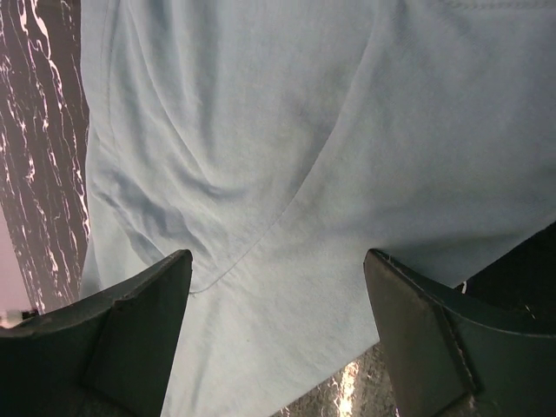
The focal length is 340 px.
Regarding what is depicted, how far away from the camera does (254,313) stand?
0.21m

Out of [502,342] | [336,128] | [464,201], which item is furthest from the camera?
[336,128]

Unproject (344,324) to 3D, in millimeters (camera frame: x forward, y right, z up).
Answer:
(171, 32, -56)

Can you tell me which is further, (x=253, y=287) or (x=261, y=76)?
(x=253, y=287)

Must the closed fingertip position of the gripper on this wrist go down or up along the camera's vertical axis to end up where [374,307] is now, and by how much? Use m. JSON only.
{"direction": "down", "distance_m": 0.019}

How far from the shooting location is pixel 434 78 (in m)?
0.12

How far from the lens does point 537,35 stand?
3.83 inches

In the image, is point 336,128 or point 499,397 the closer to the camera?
point 499,397

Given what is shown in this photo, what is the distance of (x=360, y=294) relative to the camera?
16.0 centimetres

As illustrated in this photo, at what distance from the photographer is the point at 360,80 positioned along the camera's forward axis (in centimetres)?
13.1

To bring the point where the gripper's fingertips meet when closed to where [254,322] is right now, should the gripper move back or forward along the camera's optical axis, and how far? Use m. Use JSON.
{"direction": "forward", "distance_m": 0.065}

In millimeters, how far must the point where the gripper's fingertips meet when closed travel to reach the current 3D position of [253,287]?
62

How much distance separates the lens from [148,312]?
10.1 centimetres

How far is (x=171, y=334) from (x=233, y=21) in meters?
0.14

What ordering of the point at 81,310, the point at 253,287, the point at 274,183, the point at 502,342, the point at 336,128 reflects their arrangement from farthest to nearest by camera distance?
the point at 253,287
the point at 274,183
the point at 336,128
the point at 81,310
the point at 502,342

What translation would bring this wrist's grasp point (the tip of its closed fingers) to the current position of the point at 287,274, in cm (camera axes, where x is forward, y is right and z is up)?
(3.3, 0.5, -1.4)

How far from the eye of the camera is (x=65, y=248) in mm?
450

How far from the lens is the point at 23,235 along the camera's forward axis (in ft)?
1.94

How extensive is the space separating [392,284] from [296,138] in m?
0.08

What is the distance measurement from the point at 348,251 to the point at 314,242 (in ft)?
0.06

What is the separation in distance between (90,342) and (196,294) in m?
0.18

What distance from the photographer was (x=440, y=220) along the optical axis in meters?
0.13

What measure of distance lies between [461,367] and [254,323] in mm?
158

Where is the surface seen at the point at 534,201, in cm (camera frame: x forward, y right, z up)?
(10.8, 8.1, 0.4)

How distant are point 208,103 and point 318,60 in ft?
0.23

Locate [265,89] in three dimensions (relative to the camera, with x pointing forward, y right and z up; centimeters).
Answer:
(16.0, -0.8, 5.8)

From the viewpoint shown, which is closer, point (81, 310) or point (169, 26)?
point (81, 310)
